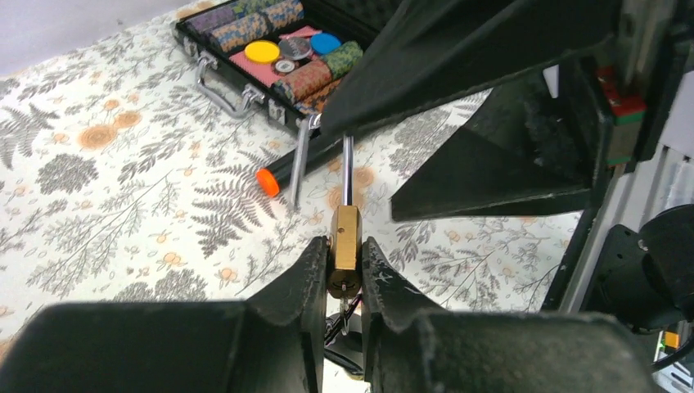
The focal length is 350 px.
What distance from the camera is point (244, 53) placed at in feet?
1.672

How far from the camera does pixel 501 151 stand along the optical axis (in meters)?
0.147

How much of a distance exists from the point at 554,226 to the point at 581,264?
5.2 centimetres

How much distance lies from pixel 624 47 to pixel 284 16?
55.0cm

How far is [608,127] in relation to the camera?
0.339 ft

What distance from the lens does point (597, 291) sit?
1.214 ft

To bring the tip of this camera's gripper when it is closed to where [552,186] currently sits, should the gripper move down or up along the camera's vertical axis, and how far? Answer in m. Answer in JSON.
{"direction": "up", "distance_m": 0.024}

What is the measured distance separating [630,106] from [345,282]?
101 millimetres

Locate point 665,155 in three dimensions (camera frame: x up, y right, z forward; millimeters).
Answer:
(68, 475, 521)

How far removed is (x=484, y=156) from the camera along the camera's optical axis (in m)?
0.151

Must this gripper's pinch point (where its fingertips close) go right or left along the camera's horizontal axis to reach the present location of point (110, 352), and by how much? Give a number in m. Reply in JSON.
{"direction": "left", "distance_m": 0.019}

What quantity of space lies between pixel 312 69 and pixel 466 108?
24.0 cm

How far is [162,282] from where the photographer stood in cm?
33.6

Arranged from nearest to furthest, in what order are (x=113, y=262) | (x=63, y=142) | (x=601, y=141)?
(x=601, y=141)
(x=113, y=262)
(x=63, y=142)

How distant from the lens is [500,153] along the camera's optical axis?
5.80 inches

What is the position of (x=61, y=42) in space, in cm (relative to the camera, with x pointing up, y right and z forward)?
(22.9, -41.6, 50.5)

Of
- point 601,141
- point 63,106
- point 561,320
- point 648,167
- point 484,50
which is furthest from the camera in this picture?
point 648,167

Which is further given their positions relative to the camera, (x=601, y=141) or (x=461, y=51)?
(x=601, y=141)

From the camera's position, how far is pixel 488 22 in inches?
3.10

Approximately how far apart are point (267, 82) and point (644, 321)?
0.508 metres

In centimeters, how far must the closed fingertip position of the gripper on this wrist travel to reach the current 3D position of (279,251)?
23.2

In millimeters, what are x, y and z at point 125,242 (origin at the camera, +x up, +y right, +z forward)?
(-43, -226, 354)

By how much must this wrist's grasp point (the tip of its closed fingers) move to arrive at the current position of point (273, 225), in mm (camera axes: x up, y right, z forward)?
(-9, -79, 234)

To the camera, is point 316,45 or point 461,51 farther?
point 316,45

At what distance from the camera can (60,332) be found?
3.2cm

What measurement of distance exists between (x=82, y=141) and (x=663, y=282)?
24.61 inches

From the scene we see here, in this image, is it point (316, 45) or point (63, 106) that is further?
point (316, 45)
